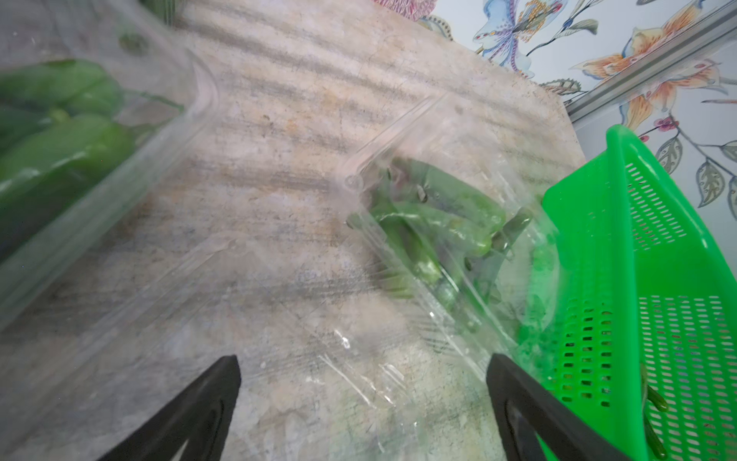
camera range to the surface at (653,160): 307 millimetres
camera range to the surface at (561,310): 211 millimetres
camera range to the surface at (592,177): 275 millimetres
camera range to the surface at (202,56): 181 millimetres
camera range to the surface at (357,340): 173 millimetres
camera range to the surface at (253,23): 210 millimetres
